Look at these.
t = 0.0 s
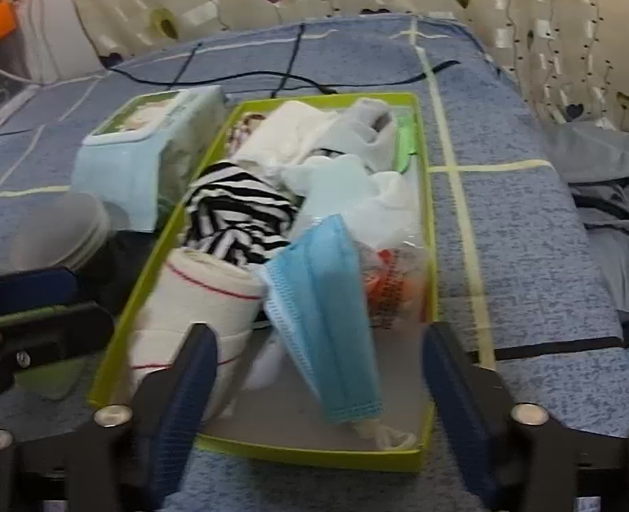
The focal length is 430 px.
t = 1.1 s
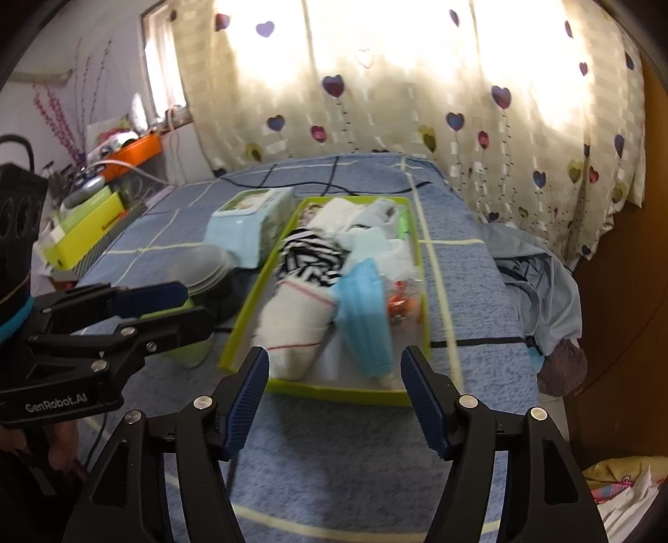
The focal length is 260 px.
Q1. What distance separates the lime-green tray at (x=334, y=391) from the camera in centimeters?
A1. 16.1 centimeters.

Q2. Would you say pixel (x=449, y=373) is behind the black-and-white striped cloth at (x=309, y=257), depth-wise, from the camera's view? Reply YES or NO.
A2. NO.

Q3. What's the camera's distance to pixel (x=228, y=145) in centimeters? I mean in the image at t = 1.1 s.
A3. 59.8 centimeters.

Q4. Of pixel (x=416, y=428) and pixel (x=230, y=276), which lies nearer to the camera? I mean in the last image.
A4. Pixel (x=416, y=428).

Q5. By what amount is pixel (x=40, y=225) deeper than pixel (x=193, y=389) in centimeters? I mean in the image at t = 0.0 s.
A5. 14.0 centimeters.

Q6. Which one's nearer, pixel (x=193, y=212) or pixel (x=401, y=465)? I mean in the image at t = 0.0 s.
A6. Pixel (x=401, y=465).

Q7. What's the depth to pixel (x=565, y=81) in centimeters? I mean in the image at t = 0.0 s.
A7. 58.2 centimeters.

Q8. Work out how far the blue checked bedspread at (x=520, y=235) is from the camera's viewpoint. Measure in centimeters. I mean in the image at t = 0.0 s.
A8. 24.6 centimeters.

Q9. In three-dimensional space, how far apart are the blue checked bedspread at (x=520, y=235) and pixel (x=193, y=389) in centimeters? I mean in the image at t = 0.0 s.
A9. 22.3 centimeters.

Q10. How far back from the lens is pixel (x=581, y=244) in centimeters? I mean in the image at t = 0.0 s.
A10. 23.2 centimeters.

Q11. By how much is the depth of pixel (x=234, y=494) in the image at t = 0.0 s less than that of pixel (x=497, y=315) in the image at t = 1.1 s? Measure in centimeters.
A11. 4.8 centimeters.

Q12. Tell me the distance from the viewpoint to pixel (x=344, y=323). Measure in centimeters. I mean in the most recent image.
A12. 19.1 centimeters.

